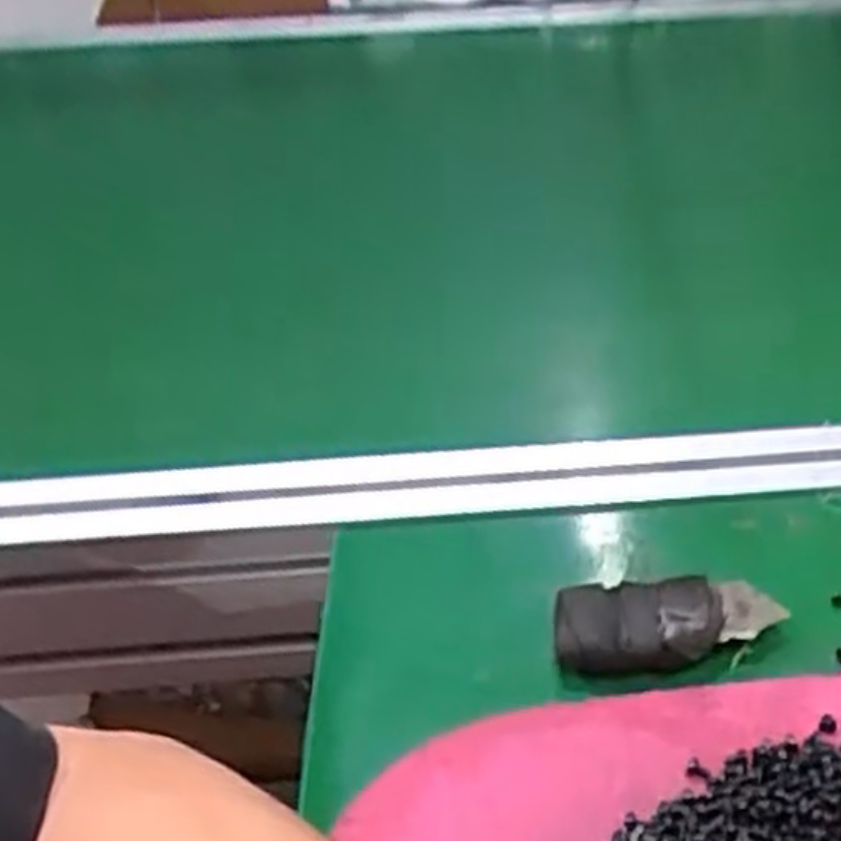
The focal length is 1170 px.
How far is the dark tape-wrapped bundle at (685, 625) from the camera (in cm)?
37.2
